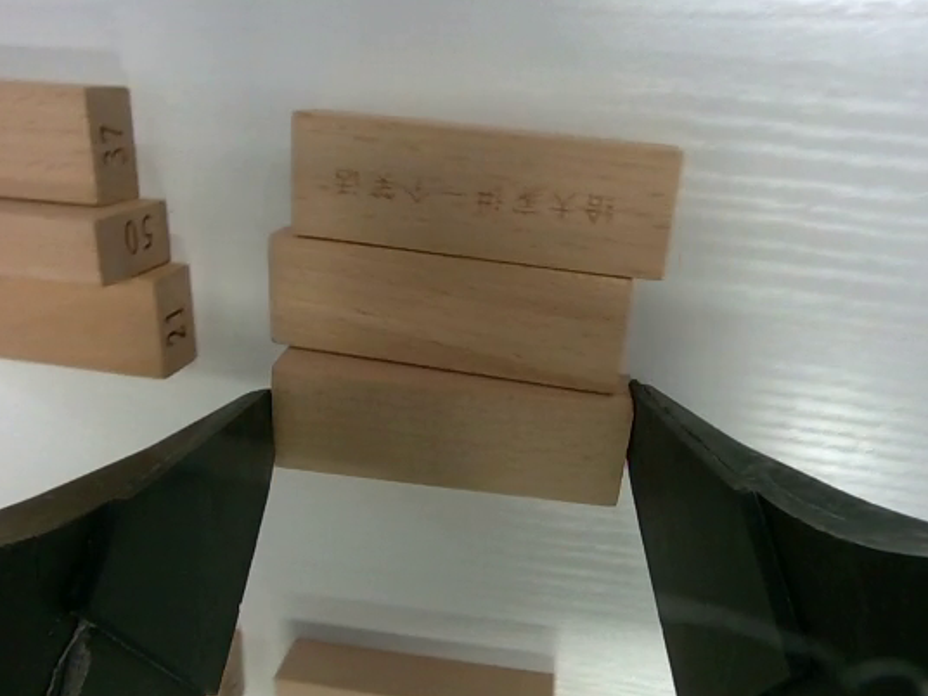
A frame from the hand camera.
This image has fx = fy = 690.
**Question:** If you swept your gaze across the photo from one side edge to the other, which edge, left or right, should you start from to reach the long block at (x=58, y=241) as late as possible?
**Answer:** right

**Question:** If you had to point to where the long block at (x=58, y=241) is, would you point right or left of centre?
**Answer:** left

